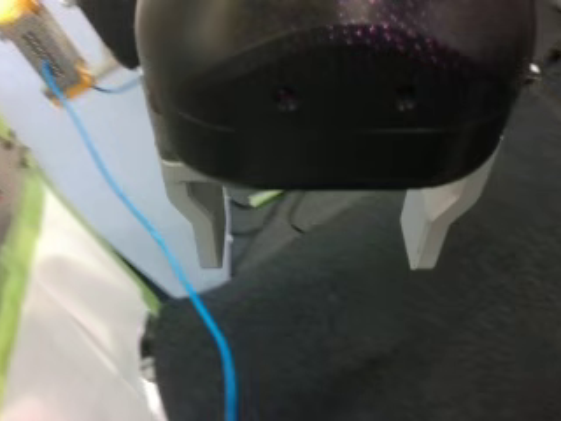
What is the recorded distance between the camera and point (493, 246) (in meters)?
0.737

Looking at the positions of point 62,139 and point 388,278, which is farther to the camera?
point 62,139

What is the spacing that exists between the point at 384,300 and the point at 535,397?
0.728 ft

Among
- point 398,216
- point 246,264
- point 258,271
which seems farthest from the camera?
point 246,264

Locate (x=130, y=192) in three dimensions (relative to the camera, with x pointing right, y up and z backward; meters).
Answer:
(-0.269, 0.033, -0.957)

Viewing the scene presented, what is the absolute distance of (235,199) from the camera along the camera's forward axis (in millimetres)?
1349

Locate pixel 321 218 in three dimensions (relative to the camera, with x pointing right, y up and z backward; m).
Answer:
(0.092, -0.018, -1.189)

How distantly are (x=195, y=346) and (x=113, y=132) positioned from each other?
0.435m

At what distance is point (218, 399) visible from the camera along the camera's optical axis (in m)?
0.753

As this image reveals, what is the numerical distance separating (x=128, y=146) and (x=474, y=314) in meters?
0.678

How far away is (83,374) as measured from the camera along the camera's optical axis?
1.932ft

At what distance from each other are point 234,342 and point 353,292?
194 millimetres

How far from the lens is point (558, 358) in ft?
2.168

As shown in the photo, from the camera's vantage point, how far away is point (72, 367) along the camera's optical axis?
1.885 ft

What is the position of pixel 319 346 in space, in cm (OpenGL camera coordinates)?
(5.6, -19.4, -75.5)

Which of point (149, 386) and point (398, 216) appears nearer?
point (149, 386)

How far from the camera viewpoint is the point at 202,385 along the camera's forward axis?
0.770m

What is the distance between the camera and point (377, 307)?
76.4cm

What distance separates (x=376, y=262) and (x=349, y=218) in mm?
121

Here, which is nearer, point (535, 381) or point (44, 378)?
point (44, 378)

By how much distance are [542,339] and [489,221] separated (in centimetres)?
17.1

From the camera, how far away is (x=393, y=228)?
825 millimetres

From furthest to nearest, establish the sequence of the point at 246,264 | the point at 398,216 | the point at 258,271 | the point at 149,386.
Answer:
the point at 246,264 → the point at 258,271 → the point at 398,216 → the point at 149,386
